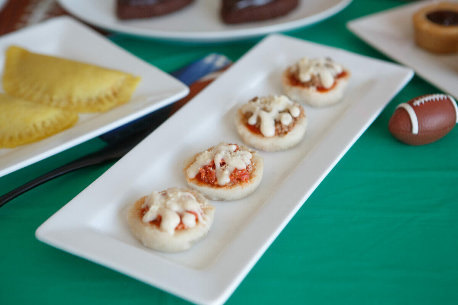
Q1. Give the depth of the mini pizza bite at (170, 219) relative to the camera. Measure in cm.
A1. 39.6 cm

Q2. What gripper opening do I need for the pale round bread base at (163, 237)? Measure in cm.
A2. 5.0 cm

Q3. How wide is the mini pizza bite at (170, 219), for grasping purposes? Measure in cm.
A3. 5.5 cm

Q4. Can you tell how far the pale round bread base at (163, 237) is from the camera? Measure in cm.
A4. 39.3 cm

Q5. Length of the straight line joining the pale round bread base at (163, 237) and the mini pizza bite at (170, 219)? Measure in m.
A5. 0.012 m

